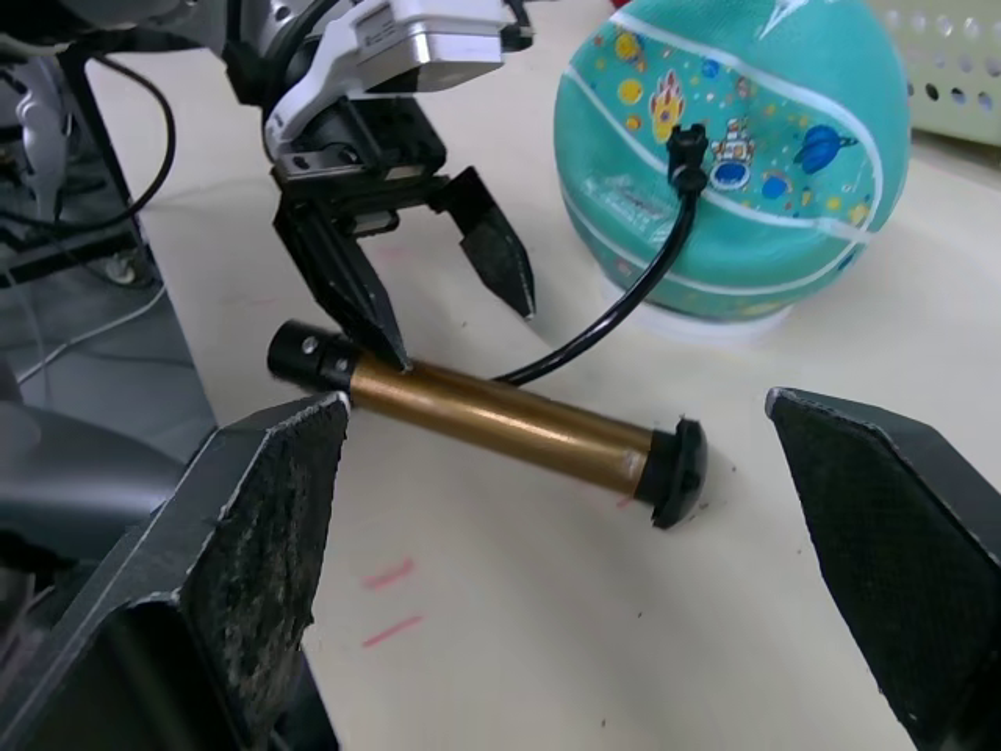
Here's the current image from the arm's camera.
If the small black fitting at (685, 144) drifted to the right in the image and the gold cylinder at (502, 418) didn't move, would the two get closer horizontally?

no

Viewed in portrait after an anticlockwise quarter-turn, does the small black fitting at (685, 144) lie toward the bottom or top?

top

